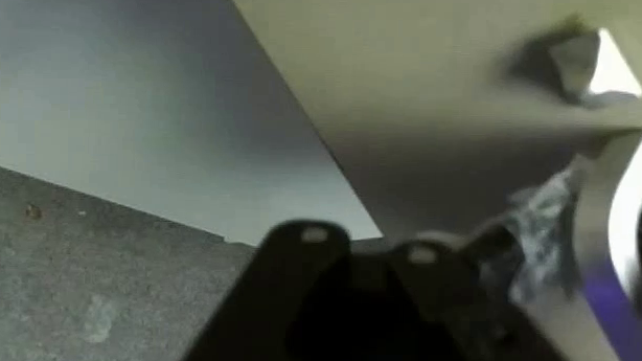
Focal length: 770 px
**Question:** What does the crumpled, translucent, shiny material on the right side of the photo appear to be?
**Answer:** Clear plastic wrapping

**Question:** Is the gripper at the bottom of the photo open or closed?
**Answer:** The gripper appears to be open, as its two fingertips are apart.

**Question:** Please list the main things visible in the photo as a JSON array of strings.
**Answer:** ["black gripper fingers", "flat white panel", "beige surface", "speckled grey surface", "crumpled clear plastic", "shiny curved silver object"]

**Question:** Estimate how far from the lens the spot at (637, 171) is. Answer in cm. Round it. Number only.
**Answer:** 14

